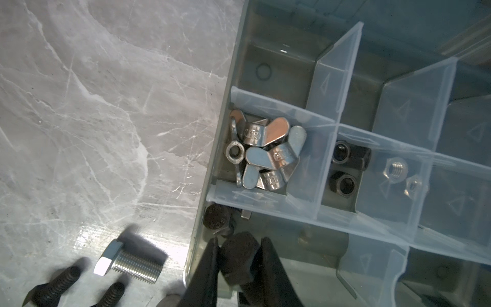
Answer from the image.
Would the fingertips end up short of the silver screw at pixel column 116, row 259 if the gripper moved forward exactly 4 centimeters?
[1] Yes [2] No
Answer:
[2]
Does the silver screw at pixel column 116, row 259 need moving right or left to be centred horizontally in the frame?
[1] left [2] right
Answer:
[2]
is the matte black hex-head screw at pixel column 115, row 292 on the left or right of the robot's hand in this shot?
[1] right [2] left
Answer:
[2]
Does forward motion of 1 centimeter put the gripper's fingertips on the far side of the point level with the matte black hex-head screw at pixel column 115, row 292?
[1] No [2] Yes
Answer:
[1]
